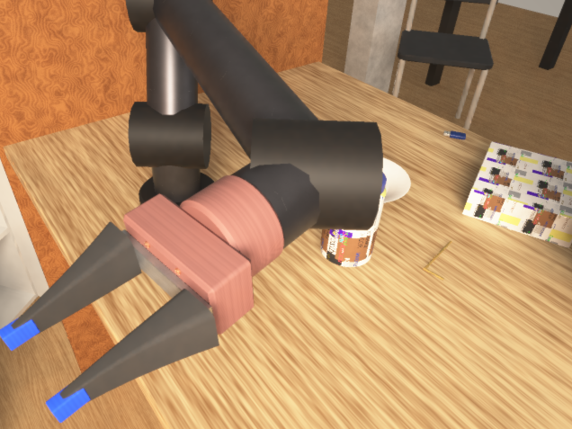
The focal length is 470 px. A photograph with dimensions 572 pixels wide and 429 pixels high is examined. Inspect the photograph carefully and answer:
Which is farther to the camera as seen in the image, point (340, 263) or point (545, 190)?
point (545, 190)

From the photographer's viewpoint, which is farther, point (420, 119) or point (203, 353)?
point (420, 119)

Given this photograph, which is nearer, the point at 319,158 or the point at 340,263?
the point at 319,158

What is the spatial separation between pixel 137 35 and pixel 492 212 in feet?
2.36

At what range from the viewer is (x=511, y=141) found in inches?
103.24

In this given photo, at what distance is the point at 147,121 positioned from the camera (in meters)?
0.61

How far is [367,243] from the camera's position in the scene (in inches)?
24.48

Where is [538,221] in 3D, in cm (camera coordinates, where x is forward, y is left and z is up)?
(70.7, -36.7, -1.1)

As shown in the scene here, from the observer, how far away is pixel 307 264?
648mm

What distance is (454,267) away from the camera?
66.2 centimetres

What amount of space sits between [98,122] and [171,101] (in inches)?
15.73

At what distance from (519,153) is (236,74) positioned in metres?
0.58

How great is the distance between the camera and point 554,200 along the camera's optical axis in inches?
28.21

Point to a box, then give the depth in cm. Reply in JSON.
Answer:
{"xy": [530, 193], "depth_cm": 72.6}

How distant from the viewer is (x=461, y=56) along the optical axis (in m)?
2.31

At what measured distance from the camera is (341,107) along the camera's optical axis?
1.04 meters

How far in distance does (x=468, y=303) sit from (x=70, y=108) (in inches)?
30.64

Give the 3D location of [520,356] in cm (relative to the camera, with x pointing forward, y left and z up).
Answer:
(55.2, -26.7, -16.2)
